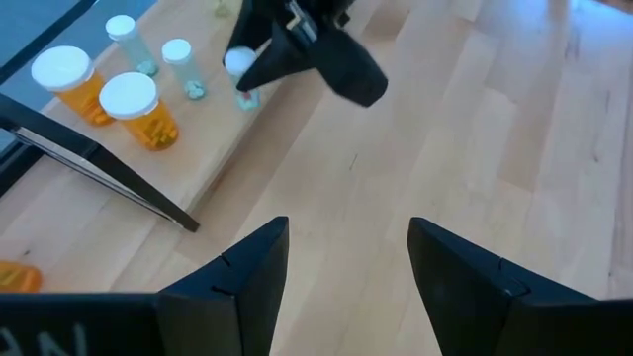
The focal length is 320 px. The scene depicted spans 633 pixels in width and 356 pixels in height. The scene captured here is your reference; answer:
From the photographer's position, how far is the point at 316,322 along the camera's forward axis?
0.308 m

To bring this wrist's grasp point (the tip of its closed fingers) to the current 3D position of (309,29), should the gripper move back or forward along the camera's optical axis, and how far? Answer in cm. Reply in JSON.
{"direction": "forward", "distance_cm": 11.4}

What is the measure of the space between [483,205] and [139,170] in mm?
371

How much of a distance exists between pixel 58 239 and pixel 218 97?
0.219 metres

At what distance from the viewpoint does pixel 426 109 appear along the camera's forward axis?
0.416 meters

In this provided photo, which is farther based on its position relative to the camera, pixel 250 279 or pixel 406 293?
pixel 406 293

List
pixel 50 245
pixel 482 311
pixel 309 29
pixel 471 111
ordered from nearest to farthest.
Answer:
pixel 482 311 < pixel 309 29 < pixel 50 245 < pixel 471 111

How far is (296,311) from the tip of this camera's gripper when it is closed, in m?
0.230

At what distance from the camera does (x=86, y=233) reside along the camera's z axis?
327mm

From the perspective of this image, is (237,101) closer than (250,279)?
No

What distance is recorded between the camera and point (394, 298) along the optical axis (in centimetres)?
32.1

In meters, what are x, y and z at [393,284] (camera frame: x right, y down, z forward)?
(0.075, 0.105, 0.326)

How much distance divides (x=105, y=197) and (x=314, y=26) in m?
0.287

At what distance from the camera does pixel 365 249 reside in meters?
0.339

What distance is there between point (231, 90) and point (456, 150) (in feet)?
0.908

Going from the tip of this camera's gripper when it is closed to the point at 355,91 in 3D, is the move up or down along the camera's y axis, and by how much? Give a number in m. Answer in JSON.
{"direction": "up", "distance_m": 0.077}

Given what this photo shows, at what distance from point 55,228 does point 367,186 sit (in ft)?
1.092

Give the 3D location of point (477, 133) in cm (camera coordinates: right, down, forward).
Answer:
(20.1, -6.0, 40.6)

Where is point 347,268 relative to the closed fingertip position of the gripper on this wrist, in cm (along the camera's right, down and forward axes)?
(1.9, 7.1, 22.0)

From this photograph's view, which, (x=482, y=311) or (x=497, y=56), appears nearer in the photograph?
(x=482, y=311)

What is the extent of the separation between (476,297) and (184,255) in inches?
12.34

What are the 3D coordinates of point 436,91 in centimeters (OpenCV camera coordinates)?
(15.8, -12.1, 43.0)

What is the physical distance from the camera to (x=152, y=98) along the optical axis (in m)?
0.266

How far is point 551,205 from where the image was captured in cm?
37.2

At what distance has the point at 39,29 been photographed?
1.616 m

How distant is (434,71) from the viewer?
1.453 feet

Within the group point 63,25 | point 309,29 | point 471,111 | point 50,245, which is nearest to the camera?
point 309,29
